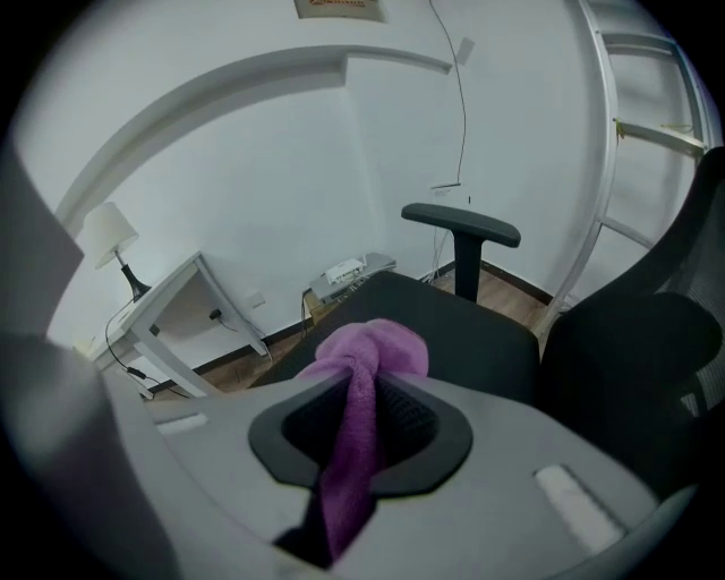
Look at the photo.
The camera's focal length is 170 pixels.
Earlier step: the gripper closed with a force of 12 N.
Question: I want to know how far the cloth near (x=373, y=346) is from the camera. (in cm) Round it.
Answer: 11

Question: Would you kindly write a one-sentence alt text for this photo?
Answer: A wide-angle wrist-camera view shows a gripper with a purple cloth above a black office chair in a white-walled room.

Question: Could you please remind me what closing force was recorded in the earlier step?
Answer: The recorded closing force was 12 N.

Question: Give me the range from the camera to the spot at pixel (x=438, y=335). (in cm) Round it.
Answer: 31

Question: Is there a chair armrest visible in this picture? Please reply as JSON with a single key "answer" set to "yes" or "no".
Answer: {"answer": "yes"}

Question: From the camera, how far is the spot at pixel (x=485, y=211)? (in cm) Round it.
Answer: 88

Question: What distance is the spot at pixel (x=281, y=199) from the camera at? (in cm) Round it.
Answer: 70

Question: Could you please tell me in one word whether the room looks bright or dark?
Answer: Bright

